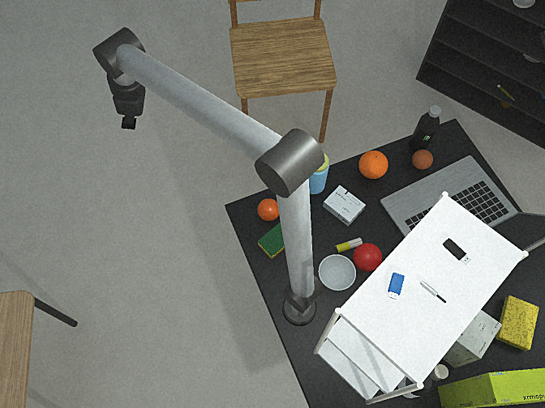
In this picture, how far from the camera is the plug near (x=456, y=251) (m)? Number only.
0.81

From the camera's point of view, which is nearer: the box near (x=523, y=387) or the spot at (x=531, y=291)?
box near (x=523, y=387)

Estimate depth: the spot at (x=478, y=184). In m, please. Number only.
1.36

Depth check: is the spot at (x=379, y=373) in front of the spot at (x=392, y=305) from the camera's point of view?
No.

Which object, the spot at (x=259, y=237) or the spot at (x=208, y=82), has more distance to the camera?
spot at (x=208, y=82)

